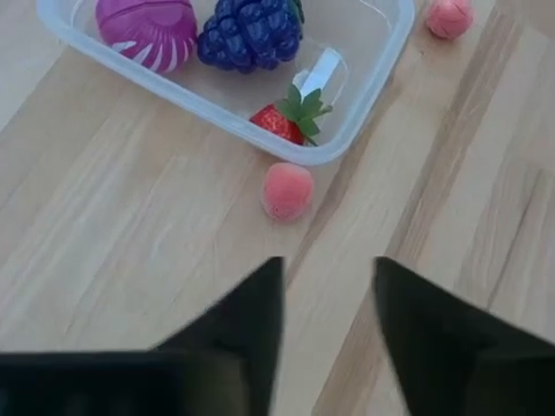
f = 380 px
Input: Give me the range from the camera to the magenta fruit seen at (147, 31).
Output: Close to 19.9 cm.
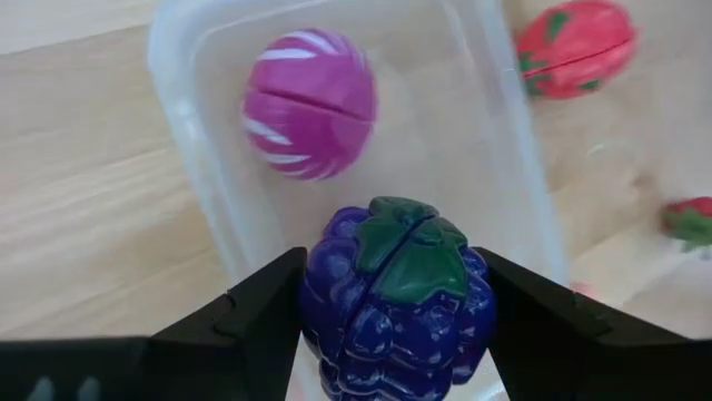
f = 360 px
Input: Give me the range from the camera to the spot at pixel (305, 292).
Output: Close to 8.0 cm.
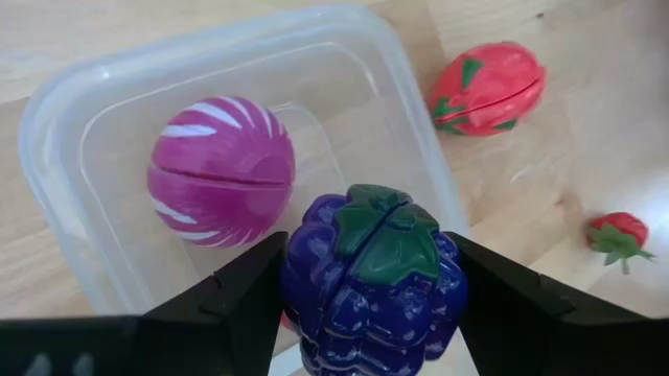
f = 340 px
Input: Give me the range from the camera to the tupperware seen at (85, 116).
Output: Close to 13.3 cm.
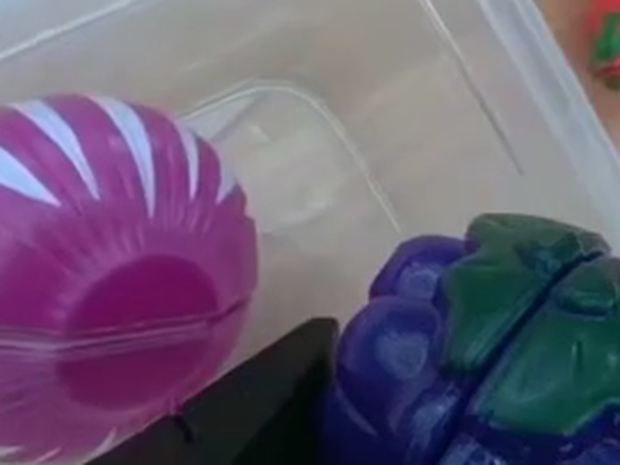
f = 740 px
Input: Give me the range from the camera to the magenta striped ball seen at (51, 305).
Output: Close to 10.2 cm.
